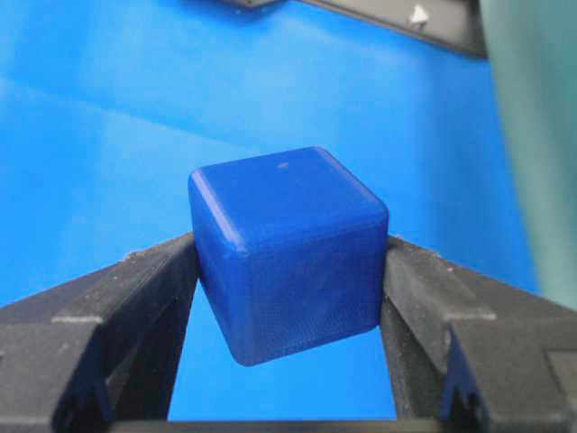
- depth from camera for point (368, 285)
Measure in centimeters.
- It's 13.3 cm away.
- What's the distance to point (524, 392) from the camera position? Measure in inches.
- I'd estimate 3.1 in.
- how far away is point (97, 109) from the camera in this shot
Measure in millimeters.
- The depth is 520 mm.
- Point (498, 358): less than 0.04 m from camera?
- No
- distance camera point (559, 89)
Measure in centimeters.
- It's about 62.6 cm away.
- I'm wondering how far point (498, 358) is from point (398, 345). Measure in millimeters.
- Close to 48 mm.
